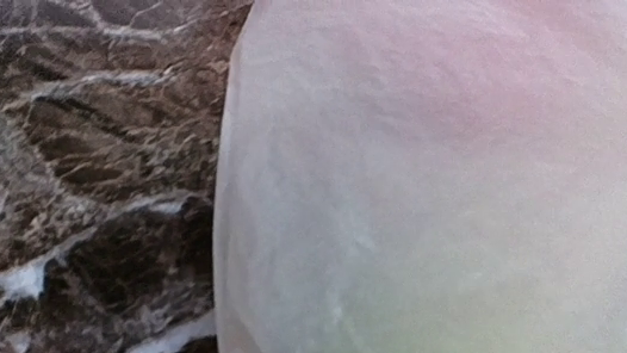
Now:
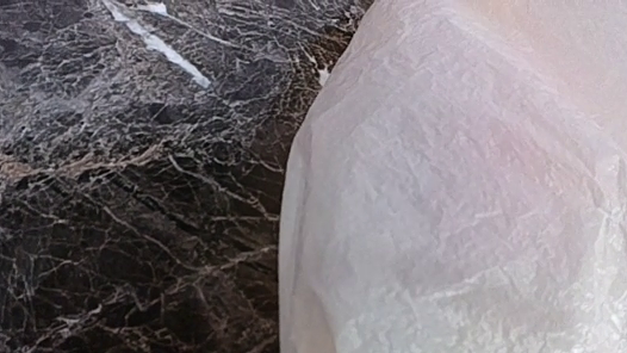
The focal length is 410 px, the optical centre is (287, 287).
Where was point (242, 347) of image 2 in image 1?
[31, 248]
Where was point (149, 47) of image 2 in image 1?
out of view
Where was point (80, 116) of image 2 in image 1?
out of view
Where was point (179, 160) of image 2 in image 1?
out of view
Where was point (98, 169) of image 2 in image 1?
out of view
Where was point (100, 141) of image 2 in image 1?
out of view
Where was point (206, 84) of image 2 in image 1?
out of view
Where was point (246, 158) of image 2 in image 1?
out of view
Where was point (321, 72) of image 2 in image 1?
out of view
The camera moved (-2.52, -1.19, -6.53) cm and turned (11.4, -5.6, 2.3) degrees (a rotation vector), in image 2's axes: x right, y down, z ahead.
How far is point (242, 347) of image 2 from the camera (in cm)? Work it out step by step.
Match in image 1: (31, 248)
Lens distortion: too large to triangulate
Estimated depth ≈ 13.3 cm
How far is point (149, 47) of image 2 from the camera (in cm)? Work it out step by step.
Match in image 1: out of view, so can't triangulate
Estimated depth ≈ 12.6 cm
